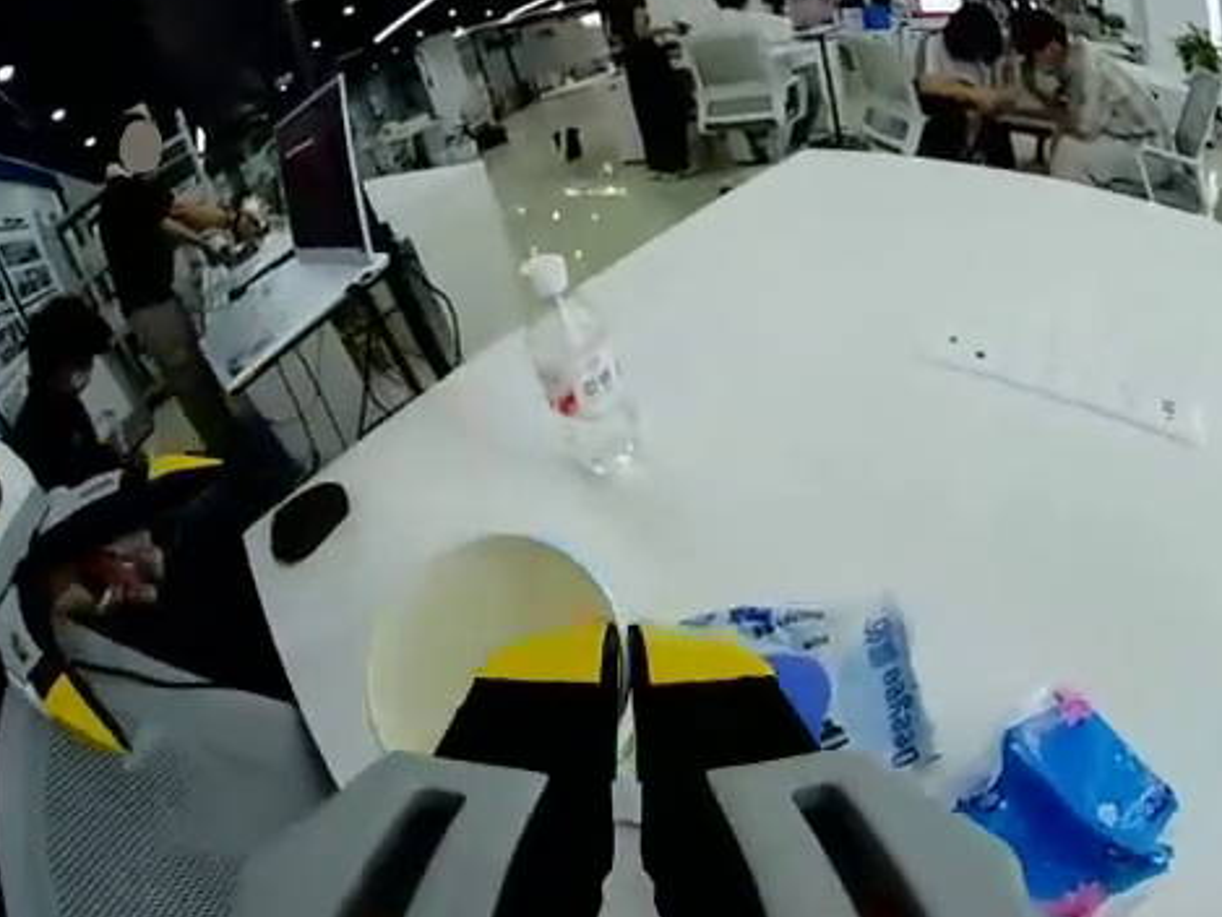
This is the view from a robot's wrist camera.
I want to know how far the paper cup is from the camera. Report lengths in m. Answer in JSON.
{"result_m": 0.140}
Is the breadth of the bottle smaller than 0.03 m? Answer in JSON.
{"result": false}
Find the depth of the blue wrapper at pixel <840, 663>. Report lengths in m. Answer in JSON.
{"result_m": 0.260}
